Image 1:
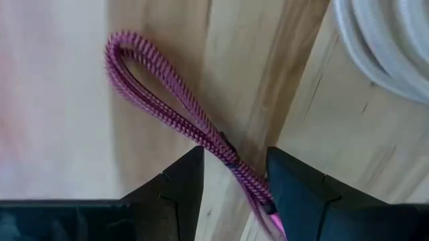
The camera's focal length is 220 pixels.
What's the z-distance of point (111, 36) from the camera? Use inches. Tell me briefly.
Estimated at 3.6 in.
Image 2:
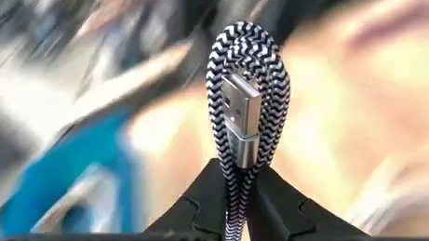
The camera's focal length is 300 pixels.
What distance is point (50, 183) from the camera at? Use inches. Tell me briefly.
Around 20.4 in.
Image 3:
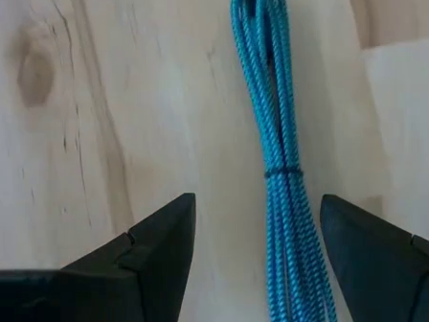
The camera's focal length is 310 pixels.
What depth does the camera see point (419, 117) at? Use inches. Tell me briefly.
5.6 in or so.
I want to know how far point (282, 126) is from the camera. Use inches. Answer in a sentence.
That's 5.1 in.
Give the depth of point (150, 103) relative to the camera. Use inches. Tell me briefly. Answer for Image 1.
Roughly 4.0 in.
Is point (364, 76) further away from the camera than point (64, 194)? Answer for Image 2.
no
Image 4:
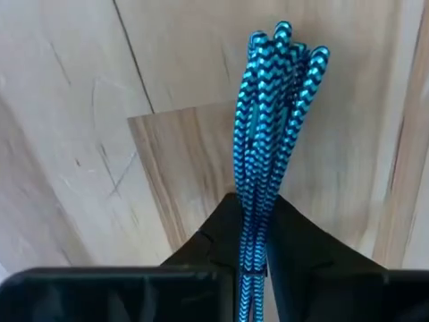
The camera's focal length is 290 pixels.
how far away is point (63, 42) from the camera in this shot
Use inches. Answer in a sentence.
I'd estimate 2.5 in.
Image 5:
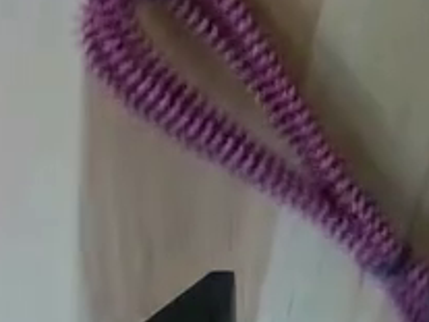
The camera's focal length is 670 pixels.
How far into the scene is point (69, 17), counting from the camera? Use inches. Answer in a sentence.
It's about 5.2 in away.
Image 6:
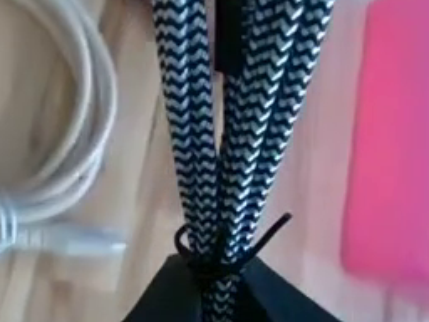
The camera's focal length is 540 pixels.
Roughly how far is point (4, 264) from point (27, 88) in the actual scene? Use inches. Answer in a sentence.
The distance is about 3.3 in.
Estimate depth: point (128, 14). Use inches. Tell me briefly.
Roughly 11.8 in from the viewpoint.
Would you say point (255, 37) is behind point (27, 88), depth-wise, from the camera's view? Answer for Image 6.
no
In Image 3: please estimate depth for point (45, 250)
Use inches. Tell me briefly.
5.6 in, roughly.
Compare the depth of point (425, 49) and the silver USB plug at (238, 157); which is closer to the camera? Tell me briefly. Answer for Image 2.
the silver USB plug at (238, 157)
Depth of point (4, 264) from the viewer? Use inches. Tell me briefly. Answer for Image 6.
9.0 in.
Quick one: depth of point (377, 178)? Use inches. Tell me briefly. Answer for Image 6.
15.1 in.
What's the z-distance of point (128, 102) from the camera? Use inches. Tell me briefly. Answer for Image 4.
Estimated at 2.8 in.
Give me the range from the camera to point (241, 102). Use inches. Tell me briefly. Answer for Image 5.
Looks like 5.1 in.
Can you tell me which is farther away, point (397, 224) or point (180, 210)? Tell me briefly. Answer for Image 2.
Point (397, 224), by depth.
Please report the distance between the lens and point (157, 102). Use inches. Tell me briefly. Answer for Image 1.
Roughly 4.0 in.
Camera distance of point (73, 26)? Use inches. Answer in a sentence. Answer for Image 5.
The camera is 5.3 in from point (73, 26).
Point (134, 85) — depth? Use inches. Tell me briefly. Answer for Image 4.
2.7 in.
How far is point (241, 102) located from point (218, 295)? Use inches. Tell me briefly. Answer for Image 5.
roughly 1.8 in
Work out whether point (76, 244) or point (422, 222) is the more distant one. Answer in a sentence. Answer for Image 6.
Point (422, 222) is further away.
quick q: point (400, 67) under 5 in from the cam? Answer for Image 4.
yes
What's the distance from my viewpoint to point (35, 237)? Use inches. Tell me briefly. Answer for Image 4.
About 3.7 in.
